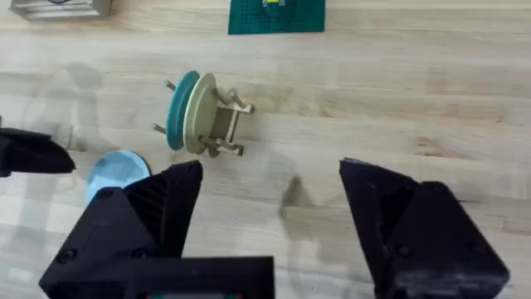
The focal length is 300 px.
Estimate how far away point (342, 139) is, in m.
0.450
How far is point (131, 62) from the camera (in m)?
0.543
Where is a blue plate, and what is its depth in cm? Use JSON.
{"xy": [188, 80], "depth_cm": 39.5}
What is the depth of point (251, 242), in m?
0.445
